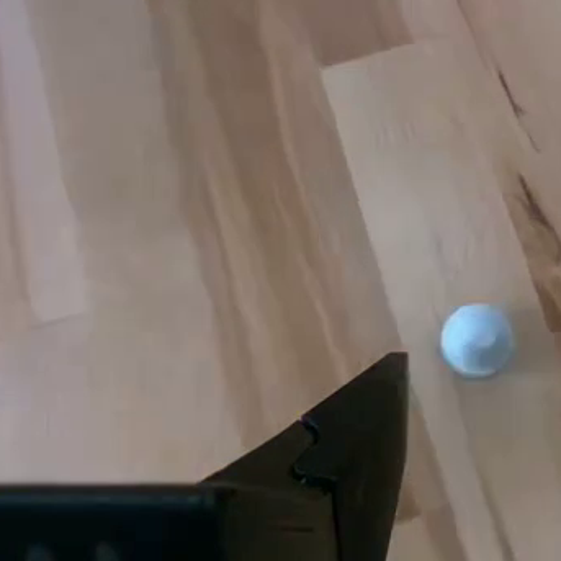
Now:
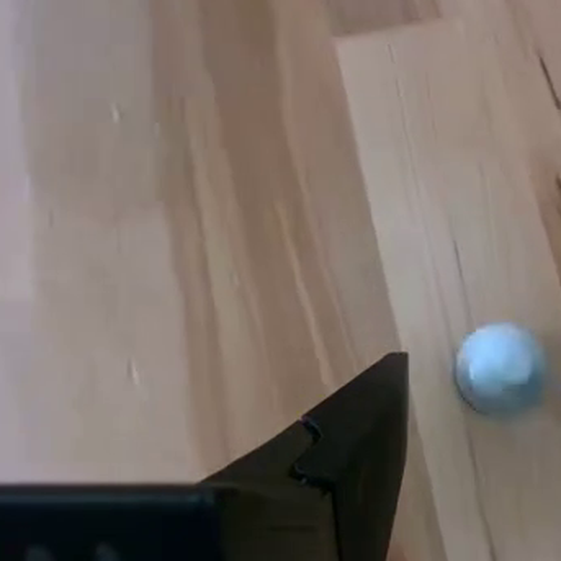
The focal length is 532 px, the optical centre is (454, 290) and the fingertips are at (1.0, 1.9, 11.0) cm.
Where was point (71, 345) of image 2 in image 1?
[120, 350]
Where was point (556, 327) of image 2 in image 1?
[526, 304]
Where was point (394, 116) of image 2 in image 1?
[377, 134]
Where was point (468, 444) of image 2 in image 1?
[459, 406]
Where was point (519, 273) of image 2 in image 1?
[492, 261]
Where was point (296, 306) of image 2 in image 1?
[308, 305]
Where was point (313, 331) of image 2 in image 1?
[324, 325]
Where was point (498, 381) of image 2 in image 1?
[478, 351]
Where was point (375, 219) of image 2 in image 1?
[368, 226]
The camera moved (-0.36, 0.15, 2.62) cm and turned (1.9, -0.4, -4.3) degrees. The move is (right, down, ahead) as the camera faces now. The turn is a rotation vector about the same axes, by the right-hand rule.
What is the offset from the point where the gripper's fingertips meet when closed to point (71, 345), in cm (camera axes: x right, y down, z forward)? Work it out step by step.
Match in image 1: (120, 350)
Lens distortion: small
Corrected for the turn = (120, 350) rotated by (-1.9, 0.4, 4.3) degrees = (120, 343)
Parallax in x = 120 - 71 = 49 px
Pixels from centre = 120 - 454 = -334 px
Depth = (focal length * move right - pixels from centre * move ahead) / parallax = (532 * (-0.36) - (-334) * 2.62) / 49 = (-191.52 - (-875.08)) / 49 = 683.56 / 49 = 14.0 cm
Right of the camera: about -10.3 cm
Down from the camera: about 1.5 cm
From the fingertips = (right, down, depth) - fingertips = (-10.3, 1.5, 14.0) - (1.0, 1.9, 11.0) = (-11.3, -0.4, 3.0) cm
Between the fingers? no
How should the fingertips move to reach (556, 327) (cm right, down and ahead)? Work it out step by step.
Match in image 1: (526, 304)
Lens distortion: small
Corrected for the turn = (526, 304) rotated by (-1.9, 0.4, 4.3) degrees = (528, 327)
Parallax in x = 528 - 556 = -28 px
Pixels from centre = 528 - 454 = 74 px
Depth = (focal length * move right - pixels from centre * move ahead) / parallax = (532 * (-0.36) - 74 * 2.62) / (-28) = (-191.52 - 193.88) / (-28) = -385.4 / (-28) = 13.8 cm
Right of the camera = (x - centre x) * depth / focal length = (556 - 454) * 13.8 / 532 = 2.6 cm
Down from the camera = (y - centre y) * depth / focal length = (327 - 290) * 13.8 / 532 = 1.0 cm
From the fingertips = (right, down, depth) - fingertips = (2.6, 1.0, 13.8) - (1.0, 1.9, 11.0) = (1.6, -0.9, 2.8) cm
Between the fingers? no
